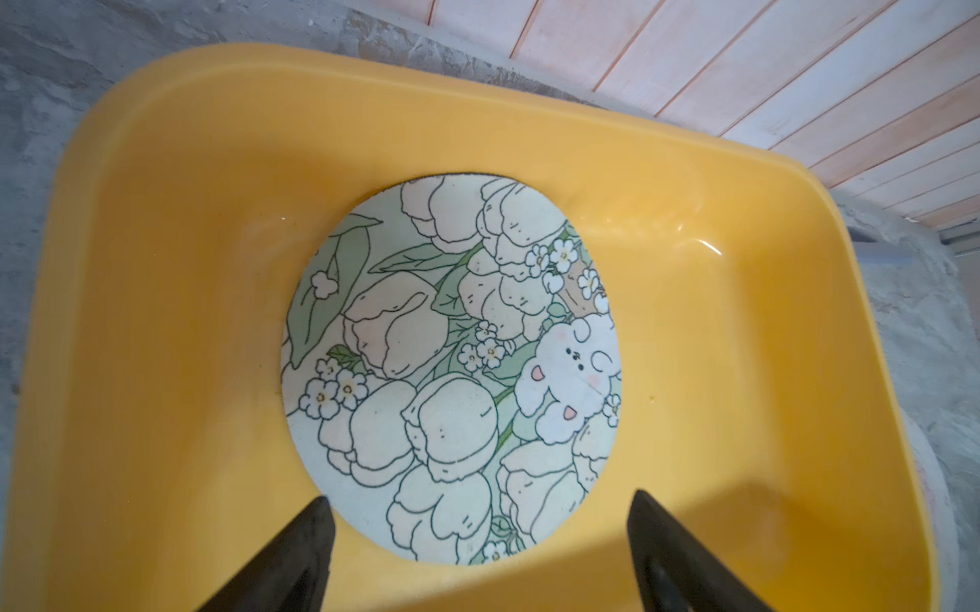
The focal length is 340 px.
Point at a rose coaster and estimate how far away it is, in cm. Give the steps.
Pixel: (450, 347)
Opposite edges: (284, 400), (617, 340)
Span in pixels = √((617 − 284)² + (400 − 340)²) = 338 px
Physical span ≈ 16.7 cm
Depth = focal length × physical span / span in pixels = 340 × 16.7 / 338 = 16.8 cm
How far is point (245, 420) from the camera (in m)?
0.137
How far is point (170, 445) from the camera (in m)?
0.121
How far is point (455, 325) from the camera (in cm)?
16.9
